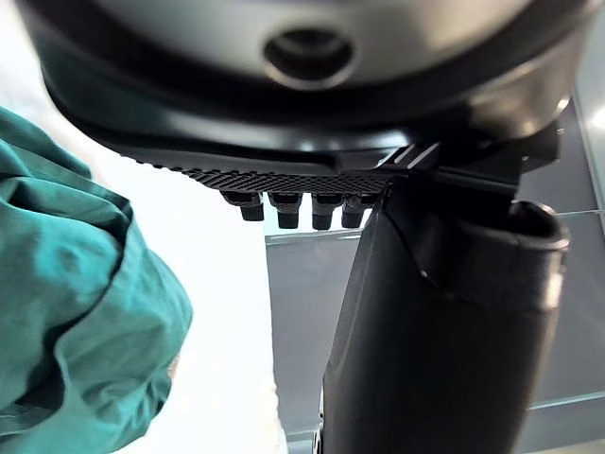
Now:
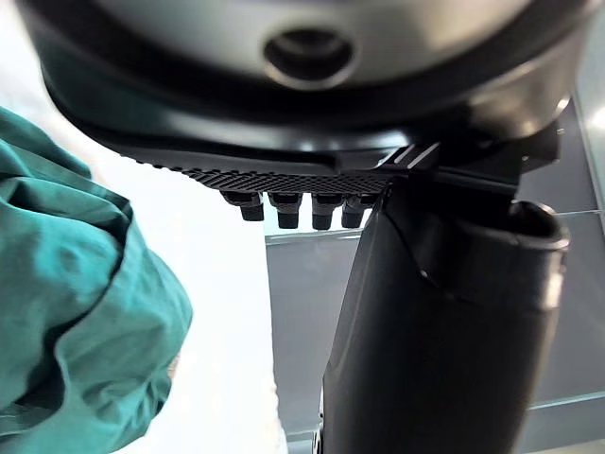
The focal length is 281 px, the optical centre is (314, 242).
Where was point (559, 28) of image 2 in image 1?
on the gripper
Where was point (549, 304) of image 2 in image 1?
on the gripper
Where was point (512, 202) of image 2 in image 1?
on the gripper
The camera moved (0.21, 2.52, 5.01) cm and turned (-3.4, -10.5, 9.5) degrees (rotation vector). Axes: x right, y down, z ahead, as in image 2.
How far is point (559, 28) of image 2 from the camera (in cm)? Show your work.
In image 1: it moves with the camera, so can't triangulate
Depth: about 3.4 cm
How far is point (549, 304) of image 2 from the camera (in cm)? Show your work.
In image 1: it moves with the camera, so can't triangulate
Depth: about 4.4 cm
